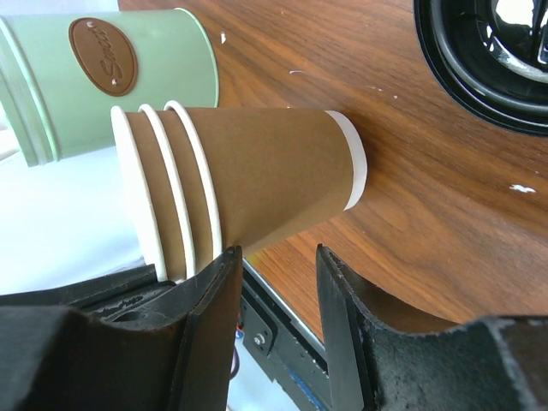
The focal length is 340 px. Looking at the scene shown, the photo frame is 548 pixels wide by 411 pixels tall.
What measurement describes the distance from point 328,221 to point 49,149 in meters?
0.207

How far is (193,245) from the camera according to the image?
0.133 meters

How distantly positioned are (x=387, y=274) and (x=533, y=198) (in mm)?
102

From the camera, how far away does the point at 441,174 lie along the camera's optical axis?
0.172m

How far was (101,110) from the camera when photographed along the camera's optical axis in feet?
0.794

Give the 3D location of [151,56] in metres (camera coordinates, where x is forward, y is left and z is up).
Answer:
(0.255, 0.098, 0.117)

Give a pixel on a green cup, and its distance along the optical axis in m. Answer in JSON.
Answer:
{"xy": [128, 77], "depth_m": 0.246}

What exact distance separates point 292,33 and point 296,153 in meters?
0.100

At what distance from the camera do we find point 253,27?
0.779 ft

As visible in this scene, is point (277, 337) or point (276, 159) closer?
point (276, 159)

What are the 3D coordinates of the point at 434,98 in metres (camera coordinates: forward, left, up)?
(0.161, -0.074, 0.054)

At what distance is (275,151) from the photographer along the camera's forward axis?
15.3cm

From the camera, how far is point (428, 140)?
17.0cm

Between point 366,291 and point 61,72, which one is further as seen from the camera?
point 61,72

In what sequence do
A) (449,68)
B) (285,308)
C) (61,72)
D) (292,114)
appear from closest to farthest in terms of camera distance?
1. (449,68)
2. (292,114)
3. (61,72)
4. (285,308)

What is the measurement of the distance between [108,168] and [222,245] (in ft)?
1.568

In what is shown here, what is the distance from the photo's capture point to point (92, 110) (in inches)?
9.36

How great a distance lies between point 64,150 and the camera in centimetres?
24.4
